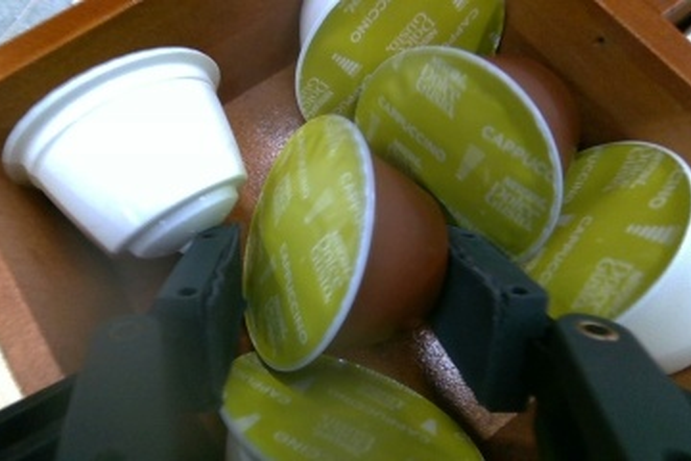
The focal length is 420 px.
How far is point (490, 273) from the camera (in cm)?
7.1
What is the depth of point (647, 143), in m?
0.085
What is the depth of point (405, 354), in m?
0.114
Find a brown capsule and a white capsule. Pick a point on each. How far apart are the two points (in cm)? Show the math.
Brown capsule: pixel (396, 254), depth ≈ 7.0 cm
White capsule: pixel (133, 152), depth ≈ 8.3 cm
Difference across the image ≈ 5.3 cm
Depth difference = 8.3 - 7.0 = 1.3 cm
Straight-line distance = √(difference across the image² + depth difference²) = √(5.3² + 1.3²) = 5.5 cm
